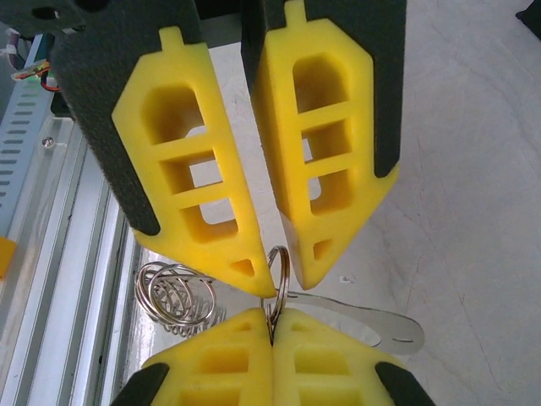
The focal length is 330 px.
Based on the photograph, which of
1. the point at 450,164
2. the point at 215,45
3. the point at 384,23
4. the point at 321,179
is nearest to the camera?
the point at 384,23

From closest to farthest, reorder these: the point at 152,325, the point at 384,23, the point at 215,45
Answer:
1. the point at 384,23
2. the point at 215,45
3. the point at 152,325

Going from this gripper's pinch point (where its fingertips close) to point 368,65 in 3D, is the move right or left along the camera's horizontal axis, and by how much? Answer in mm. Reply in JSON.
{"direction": "right", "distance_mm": 18}

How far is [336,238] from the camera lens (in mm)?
79

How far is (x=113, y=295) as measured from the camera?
0.853 feet

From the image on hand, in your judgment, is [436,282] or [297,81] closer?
[297,81]

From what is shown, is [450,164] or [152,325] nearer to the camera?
[152,325]

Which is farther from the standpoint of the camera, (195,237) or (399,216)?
(399,216)

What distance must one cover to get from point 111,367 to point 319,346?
8.94 inches

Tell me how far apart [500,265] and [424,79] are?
199 millimetres

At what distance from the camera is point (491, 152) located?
31.2 cm

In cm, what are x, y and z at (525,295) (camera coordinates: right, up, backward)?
(20.5, -7.2, -26.0)

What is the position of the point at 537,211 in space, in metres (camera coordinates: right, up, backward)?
(0.237, -0.007, -0.288)

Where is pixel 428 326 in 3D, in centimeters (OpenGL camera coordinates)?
(12.3, -9.3, -25.1)

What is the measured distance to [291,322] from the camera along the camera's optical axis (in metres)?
0.08

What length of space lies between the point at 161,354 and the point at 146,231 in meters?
0.03

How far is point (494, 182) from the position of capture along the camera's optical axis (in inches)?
11.79

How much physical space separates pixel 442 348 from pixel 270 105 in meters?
0.25

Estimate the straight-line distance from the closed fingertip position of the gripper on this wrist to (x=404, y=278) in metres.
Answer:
0.20

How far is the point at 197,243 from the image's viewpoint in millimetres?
73

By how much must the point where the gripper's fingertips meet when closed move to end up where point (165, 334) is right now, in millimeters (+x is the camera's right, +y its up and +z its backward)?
(-77, -62, -154)

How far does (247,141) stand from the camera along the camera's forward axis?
0.32 m

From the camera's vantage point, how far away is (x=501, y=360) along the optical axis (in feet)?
0.79

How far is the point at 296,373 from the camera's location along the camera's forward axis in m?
0.06

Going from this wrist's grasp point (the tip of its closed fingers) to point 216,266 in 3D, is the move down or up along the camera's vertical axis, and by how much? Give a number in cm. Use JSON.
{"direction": "up", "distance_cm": 2.1}

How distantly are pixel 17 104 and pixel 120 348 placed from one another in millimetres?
262
